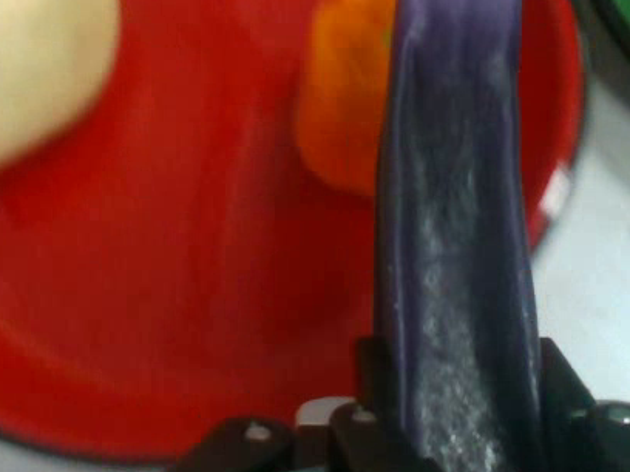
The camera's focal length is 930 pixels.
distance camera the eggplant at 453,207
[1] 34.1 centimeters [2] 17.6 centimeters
2
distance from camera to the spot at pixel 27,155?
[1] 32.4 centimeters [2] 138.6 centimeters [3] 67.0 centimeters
1
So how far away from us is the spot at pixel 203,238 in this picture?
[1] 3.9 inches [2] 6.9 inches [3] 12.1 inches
3
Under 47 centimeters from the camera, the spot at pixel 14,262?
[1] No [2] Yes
2
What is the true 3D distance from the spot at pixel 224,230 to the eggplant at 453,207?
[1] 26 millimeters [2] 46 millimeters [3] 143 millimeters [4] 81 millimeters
3
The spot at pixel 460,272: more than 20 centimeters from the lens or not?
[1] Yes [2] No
2
